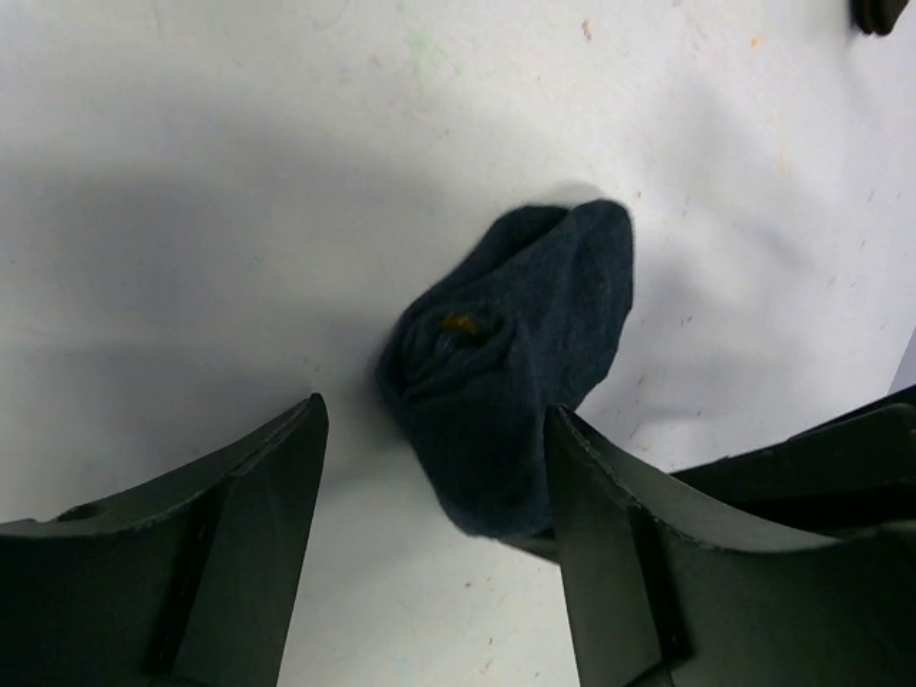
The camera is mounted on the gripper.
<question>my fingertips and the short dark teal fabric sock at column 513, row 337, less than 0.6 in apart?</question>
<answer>no</answer>
